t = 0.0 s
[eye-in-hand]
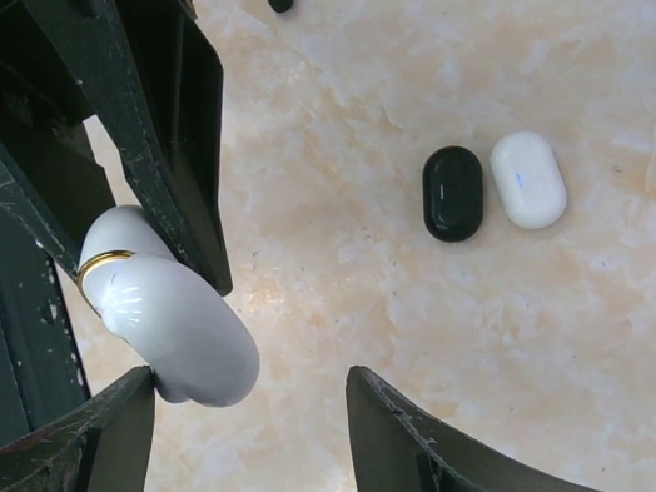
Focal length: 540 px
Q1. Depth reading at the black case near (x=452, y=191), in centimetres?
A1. 37.2 cm.

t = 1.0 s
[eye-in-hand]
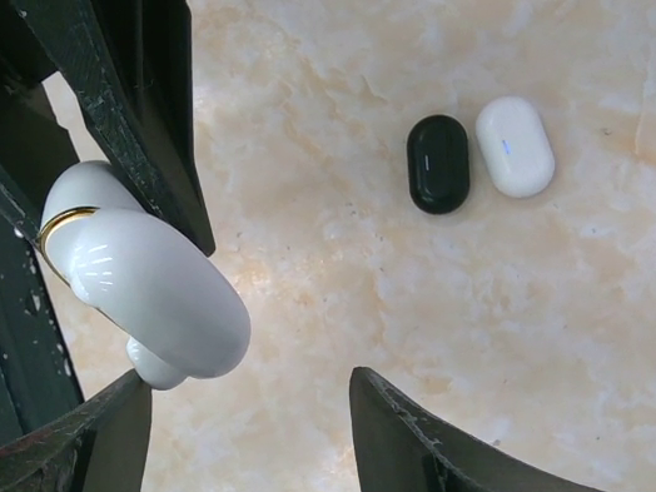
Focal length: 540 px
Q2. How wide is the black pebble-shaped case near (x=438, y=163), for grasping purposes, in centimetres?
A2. 4.0 cm.

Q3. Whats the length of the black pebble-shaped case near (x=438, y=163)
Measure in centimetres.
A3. 6.5 cm.

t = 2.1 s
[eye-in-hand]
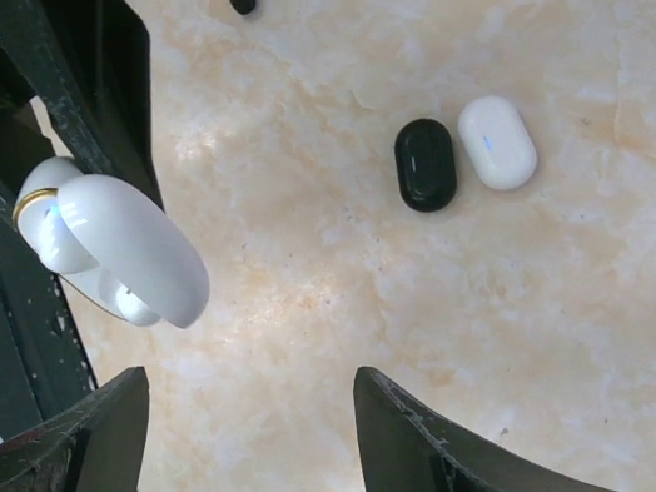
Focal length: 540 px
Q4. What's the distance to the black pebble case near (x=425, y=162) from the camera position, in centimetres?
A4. 38.1 cm.

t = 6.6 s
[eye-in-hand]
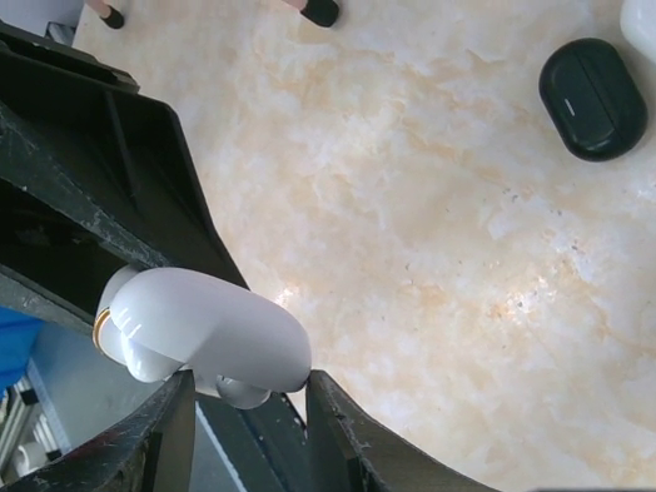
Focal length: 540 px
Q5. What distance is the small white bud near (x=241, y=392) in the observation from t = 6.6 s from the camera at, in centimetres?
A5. 13.3 cm.

